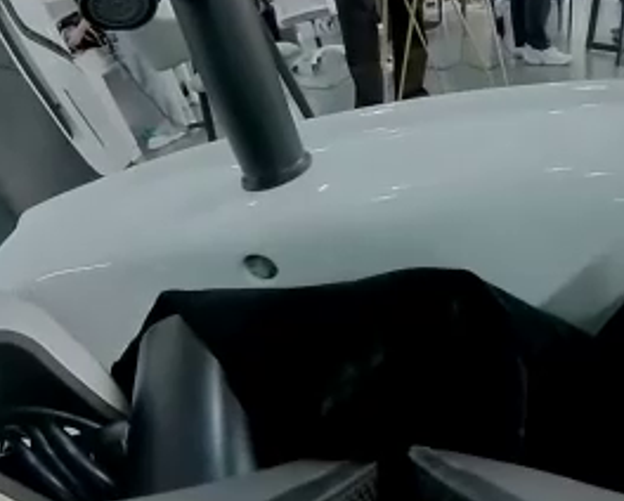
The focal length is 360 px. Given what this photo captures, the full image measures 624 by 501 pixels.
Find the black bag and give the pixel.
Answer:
(466, 346)

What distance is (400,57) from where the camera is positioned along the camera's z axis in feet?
4.177

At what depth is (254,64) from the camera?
0.571 ft

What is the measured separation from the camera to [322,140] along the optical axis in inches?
9.03

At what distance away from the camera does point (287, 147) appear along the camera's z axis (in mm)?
202

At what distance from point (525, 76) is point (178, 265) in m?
2.017

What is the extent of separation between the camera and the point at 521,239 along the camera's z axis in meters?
0.144

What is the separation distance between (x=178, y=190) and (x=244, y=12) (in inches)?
5.15

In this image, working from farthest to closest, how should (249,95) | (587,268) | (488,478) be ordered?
(249,95) → (587,268) → (488,478)

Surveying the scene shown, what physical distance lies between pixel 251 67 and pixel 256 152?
46 millimetres

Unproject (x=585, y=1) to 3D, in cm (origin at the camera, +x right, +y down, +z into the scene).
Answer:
(181.7, -184.9, 176.5)

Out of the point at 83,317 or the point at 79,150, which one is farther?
the point at 79,150

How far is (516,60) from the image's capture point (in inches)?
69.54

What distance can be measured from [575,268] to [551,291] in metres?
0.016

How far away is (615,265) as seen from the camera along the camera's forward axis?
0.125m

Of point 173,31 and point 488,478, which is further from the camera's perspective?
point 173,31

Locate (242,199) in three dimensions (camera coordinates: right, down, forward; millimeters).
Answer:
(-41, -30, 213)

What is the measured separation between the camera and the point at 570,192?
133 mm
